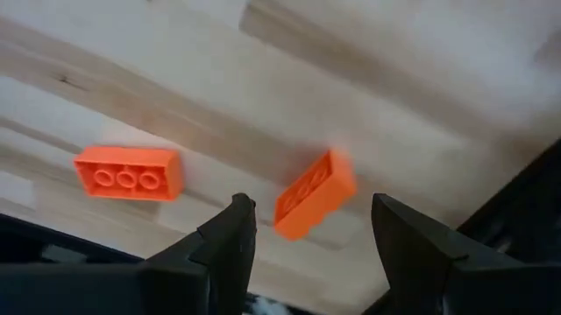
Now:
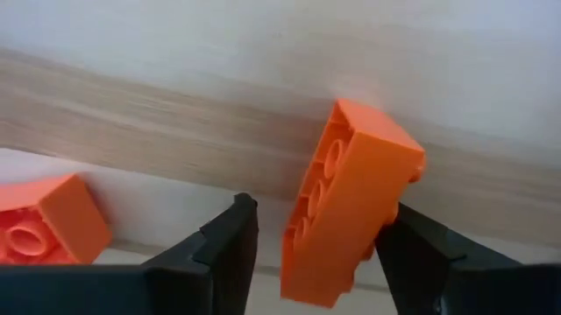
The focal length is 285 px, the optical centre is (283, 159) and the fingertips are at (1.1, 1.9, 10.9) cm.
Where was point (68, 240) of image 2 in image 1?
[170, 184]
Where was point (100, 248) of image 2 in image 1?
[178, 192]
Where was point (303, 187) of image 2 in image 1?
[297, 182]
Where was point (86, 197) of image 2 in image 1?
[178, 163]
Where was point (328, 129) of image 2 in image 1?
[319, 162]
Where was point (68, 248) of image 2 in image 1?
[170, 188]
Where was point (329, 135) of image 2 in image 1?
[319, 165]
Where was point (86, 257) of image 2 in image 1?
[172, 196]
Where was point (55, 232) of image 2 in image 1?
[167, 180]
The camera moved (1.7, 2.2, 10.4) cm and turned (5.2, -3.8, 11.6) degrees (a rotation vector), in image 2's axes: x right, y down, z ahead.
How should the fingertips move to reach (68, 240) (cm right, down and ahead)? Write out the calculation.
Match in image 1: (170, 184)
Lens distortion: small
With the camera's turn undone = (170, 184) rotated by (-5.2, 3.8, -11.6) degrees = (199, 230)
Shift in x = 199 - 68 = 131 px
Pixels from centre = 199 - 283 = -84 px
Depth = (focal length * move right - pixels from centre * move ahead) / shift = (285 * 1.7 - (-84) * 10.4) / 131 = (484.5 - (-873.6)) / 131 = 1358.1 / 131 = 10.4 cm
Right of the camera ~ -8.0 cm
Down from the camera ~ 3.0 cm
Offset = (right, down, depth) - fingertips = (-8.0, 3.0, 10.4) - (1.1, 1.9, 10.9) = (-9.1, 1.1, -0.5) cm
Between the fingers? no
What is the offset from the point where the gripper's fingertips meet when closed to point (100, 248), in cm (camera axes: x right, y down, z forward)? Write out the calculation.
Match in image 1: (178, 192)
Lens distortion: small
With the camera's turn undone = (178, 192) rotated by (-5.2, 3.8, -11.6) degrees = (208, 236)
Shift in x = 208 - 100 = 108 px
Pixels from centre = 208 - 283 = -75 px
Depth = (focal length * move right - pixels from centre * move ahead) / shift = (285 * 1.7 - (-75) * 10.4) / 108 = (484.5 - (-780)) / 108 = 1264.5 / 108 = 11.7 cm
Right of the camera ~ -7.7 cm
Down from the camera ~ 3.7 cm
Offset = (right, down, depth) - fingertips = (-7.7, 3.7, 11.7) - (1.1, 1.9, 10.9) = (-8.8, 1.8, 0.8) cm
Between the fingers? no
